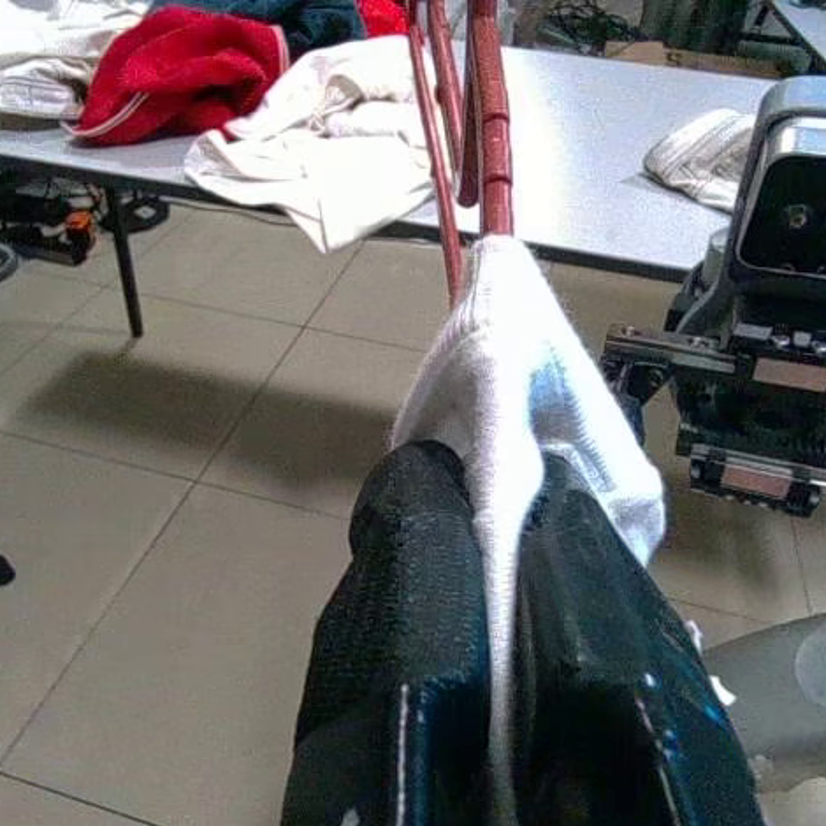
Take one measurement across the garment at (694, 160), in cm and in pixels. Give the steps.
Physical span ≈ 8.9 cm
Endpoints: (686, 193), (708, 113)
Apparent span = √((708 − 686)² + (193 − 113)²) = 83 px
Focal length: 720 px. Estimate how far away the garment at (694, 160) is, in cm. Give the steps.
Depth = focal length × physical span ÷ apparent span = 720 × 8.9 ÷ 83 = 77.2 cm
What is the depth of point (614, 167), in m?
0.785
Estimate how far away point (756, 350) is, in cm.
18.7
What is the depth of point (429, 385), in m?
0.087
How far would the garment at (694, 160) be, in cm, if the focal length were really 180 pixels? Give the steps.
Depth = focal length × physical span ÷ apparent span = 180 × 8.9 ÷ 83 = 19.3 cm
